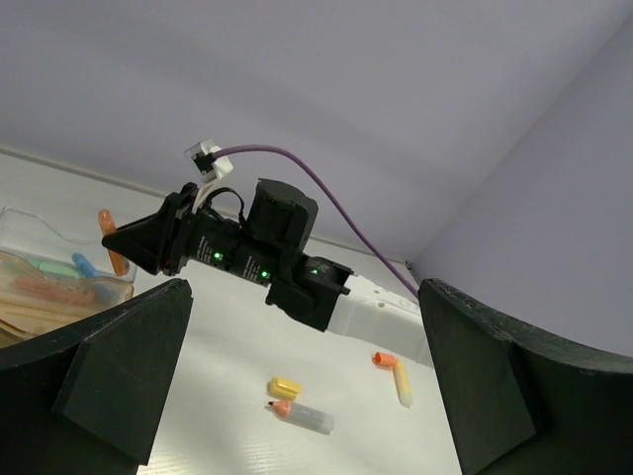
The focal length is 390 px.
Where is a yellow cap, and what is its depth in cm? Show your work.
Location: (282, 388)
Edge pixels: (268, 384), (297, 393)
Apparent size = sqrt((297 - 268)^2 + (393 - 384)^2) = 30 px
Real size ≈ 4.4 cm
Depth = focal length * real size / apparent size = 390 * 4.4 / 30 = 57.2 cm
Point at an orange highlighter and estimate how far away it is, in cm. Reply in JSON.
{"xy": [106, 223], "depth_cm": 44.7}
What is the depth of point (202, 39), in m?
0.634
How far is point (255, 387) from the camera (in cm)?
53.7
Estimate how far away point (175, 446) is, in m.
0.422
